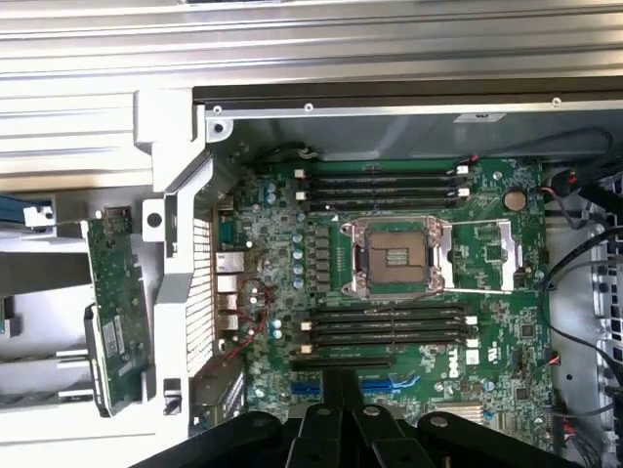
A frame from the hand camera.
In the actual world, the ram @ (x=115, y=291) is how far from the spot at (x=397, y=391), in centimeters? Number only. 26.2
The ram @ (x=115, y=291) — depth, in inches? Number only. 12.2
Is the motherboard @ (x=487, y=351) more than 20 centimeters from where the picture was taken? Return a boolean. true
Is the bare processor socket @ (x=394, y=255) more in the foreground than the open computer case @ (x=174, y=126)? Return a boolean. false
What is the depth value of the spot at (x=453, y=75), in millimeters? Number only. 381
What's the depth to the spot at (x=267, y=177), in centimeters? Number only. 36.3
